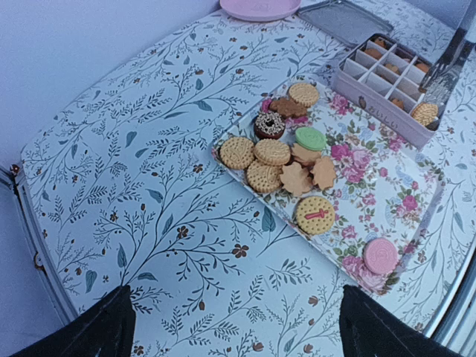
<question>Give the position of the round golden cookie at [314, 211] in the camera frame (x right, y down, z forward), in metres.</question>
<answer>(0.095, 0.044, 0.293)</answer>
